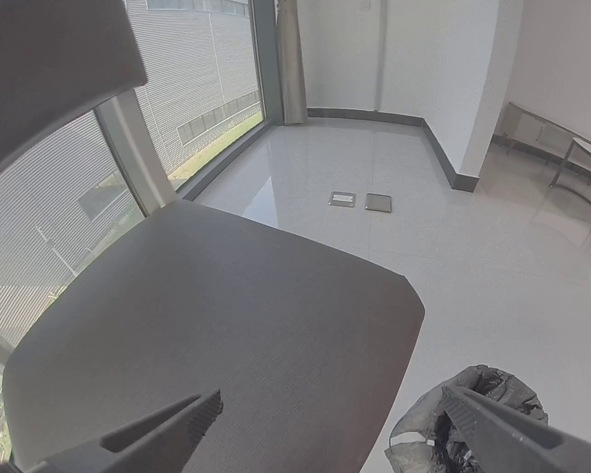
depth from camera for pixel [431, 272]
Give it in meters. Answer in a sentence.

The z-distance from the camera to pixel [431, 272] is 0.729 meters.

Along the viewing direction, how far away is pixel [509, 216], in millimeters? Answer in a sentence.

Pixel [509, 216] lies at roughly 940 millimeters from the camera.

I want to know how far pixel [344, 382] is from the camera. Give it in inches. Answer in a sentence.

The z-distance from the camera to pixel [344, 382] is 5.3 inches.

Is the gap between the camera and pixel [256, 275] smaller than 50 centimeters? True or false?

true

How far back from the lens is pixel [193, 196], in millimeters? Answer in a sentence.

The depth of pixel [193, 196] is 1207 millimeters.

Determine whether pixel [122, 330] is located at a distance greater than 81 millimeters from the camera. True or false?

true

